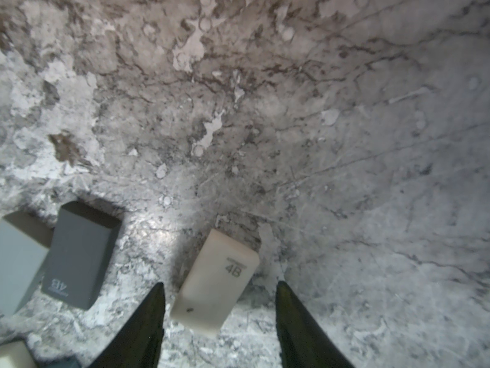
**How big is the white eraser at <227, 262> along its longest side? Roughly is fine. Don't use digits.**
five centimetres

